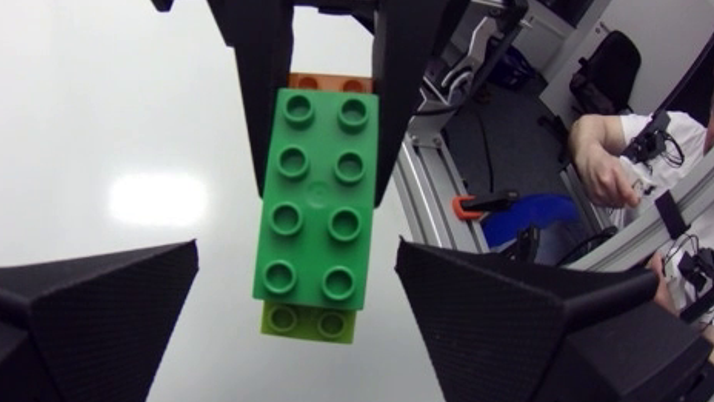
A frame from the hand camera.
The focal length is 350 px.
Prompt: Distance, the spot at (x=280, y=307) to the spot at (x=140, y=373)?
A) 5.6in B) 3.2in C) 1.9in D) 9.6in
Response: C

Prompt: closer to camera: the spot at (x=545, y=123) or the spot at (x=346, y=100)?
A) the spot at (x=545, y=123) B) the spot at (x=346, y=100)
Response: B

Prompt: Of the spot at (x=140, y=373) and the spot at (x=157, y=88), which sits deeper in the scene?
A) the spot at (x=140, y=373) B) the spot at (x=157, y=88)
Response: B

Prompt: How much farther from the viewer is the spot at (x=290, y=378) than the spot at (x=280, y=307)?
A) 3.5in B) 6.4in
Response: B

